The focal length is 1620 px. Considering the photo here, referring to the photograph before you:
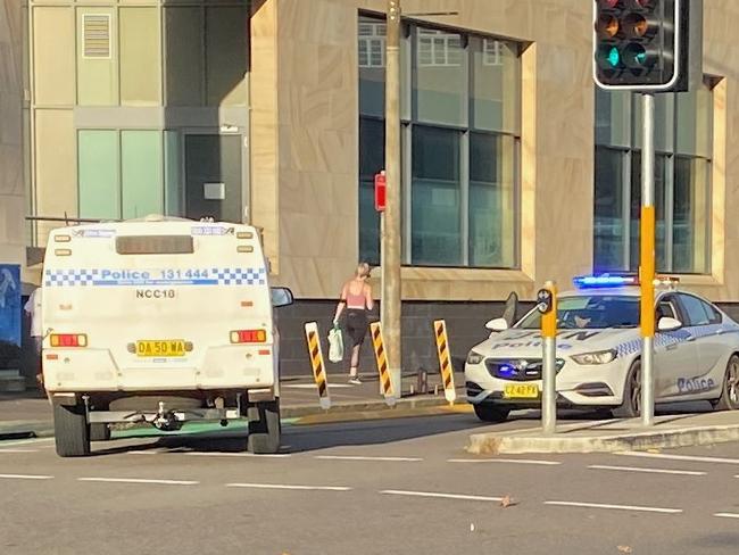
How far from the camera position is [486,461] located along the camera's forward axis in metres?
13.5

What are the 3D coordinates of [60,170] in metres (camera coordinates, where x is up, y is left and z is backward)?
(1.83, 5.26, -27.66)

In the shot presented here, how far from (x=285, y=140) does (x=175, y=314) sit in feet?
41.3

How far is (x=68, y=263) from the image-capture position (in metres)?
14.1

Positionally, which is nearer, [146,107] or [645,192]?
[645,192]

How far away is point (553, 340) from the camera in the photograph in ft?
46.4

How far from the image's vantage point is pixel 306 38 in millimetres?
26781

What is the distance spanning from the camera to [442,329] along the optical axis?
21938mm

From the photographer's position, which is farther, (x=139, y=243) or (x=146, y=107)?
(x=146, y=107)

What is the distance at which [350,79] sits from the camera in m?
27.5

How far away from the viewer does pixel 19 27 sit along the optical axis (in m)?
23.4

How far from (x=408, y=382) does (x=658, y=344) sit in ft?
25.8

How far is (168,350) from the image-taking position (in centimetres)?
1408

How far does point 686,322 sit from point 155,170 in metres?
11.8

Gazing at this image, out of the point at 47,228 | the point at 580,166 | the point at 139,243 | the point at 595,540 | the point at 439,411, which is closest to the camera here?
the point at 595,540

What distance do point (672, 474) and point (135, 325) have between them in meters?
4.79

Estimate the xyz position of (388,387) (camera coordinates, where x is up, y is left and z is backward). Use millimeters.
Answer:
(-1450, -248, -21453)

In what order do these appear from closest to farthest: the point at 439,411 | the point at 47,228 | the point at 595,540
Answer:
1. the point at 595,540
2. the point at 439,411
3. the point at 47,228

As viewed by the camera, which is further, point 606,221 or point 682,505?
point 606,221

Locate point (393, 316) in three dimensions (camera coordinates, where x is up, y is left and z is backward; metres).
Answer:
(-0.54, -0.34, -22.27)

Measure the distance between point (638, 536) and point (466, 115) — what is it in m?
21.6

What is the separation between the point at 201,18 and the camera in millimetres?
27406

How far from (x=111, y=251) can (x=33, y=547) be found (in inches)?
211
